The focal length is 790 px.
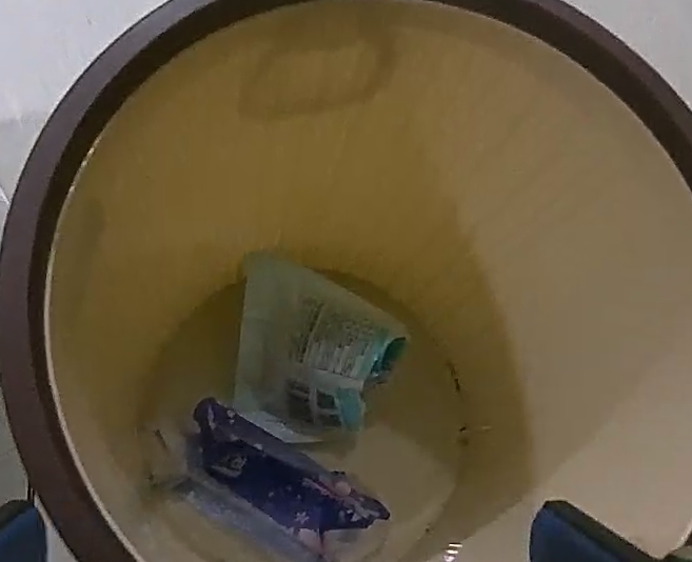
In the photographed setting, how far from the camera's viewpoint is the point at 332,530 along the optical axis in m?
0.41

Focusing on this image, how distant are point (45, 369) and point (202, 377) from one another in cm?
25.0

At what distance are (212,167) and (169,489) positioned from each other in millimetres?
194

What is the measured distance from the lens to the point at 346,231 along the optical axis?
420mm

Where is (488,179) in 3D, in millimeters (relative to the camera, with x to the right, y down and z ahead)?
(66, -47, 356)

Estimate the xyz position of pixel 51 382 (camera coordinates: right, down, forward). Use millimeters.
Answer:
(-79, 27, 199)

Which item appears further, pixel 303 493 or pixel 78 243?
pixel 303 493

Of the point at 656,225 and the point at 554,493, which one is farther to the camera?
the point at 554,493

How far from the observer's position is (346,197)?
1.277 ft

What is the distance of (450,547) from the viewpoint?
1.320 ft

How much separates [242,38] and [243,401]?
0.782 feet

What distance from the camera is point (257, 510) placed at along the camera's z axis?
418mm

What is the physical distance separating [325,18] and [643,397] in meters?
0.19

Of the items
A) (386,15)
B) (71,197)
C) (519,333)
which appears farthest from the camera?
(519,333)

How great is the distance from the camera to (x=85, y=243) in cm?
25.1

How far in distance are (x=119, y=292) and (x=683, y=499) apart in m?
0.23

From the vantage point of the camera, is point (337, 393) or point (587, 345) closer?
point (587, 345)

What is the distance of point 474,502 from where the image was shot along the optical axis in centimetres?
42.7

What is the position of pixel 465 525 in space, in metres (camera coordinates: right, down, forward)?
(0.066, 0.133, 0.412)

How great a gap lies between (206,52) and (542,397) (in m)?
0.24

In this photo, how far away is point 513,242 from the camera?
1.232 ft

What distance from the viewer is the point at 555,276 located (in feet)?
1.18

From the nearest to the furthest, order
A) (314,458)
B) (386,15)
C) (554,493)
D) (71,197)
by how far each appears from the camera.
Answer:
(71,197) → (386,15) → (554,493) → (314,458)
